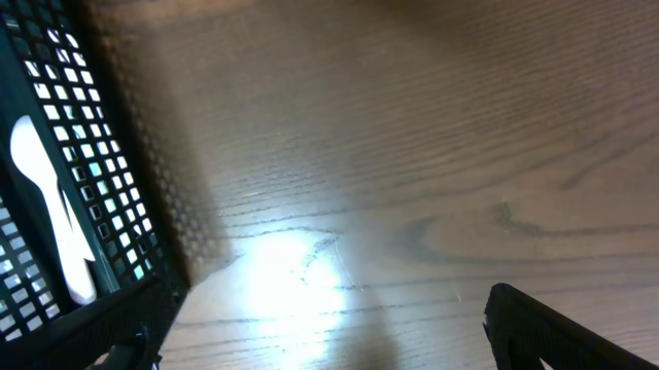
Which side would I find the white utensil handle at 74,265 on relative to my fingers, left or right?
Left.
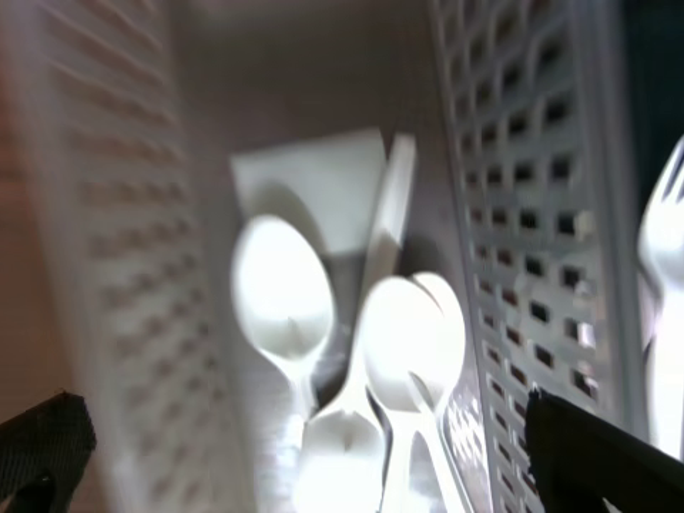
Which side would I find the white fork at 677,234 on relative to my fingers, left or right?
Right.
